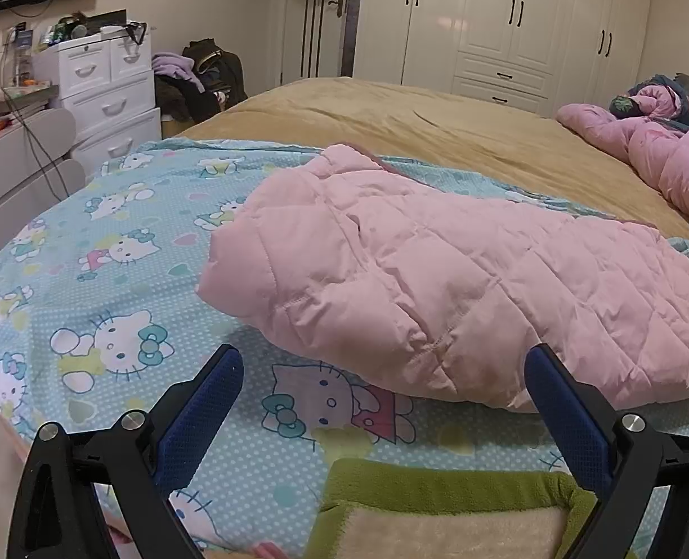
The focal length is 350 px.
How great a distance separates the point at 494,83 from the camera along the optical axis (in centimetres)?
220.3

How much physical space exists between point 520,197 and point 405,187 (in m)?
0.372

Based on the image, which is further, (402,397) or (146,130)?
(146,130)

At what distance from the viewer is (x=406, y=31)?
6.944ft

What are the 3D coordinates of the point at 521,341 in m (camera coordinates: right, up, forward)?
(0.125, -0.046, 0.222)

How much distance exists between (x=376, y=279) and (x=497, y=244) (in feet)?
0.381

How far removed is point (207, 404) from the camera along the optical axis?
0.293 feet

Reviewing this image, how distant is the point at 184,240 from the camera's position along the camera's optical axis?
1.383 ft

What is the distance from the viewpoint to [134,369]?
26.4cm

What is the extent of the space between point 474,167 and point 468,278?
546 millimetres

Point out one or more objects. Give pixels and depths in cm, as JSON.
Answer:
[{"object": "pink quilted padded garment", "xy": [456, 279], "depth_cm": 24.3}, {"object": "light-blue Hello Kitty sheet", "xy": [101, 256], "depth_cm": 38.3}]

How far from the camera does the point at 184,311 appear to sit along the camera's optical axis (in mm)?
327

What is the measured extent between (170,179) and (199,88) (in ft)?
4.445

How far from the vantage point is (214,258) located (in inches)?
8.74

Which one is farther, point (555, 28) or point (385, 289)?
point (555, 28)

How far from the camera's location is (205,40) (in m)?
1.826

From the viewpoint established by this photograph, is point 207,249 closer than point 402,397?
No

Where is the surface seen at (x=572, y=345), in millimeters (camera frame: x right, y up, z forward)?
(175, -55, 224)
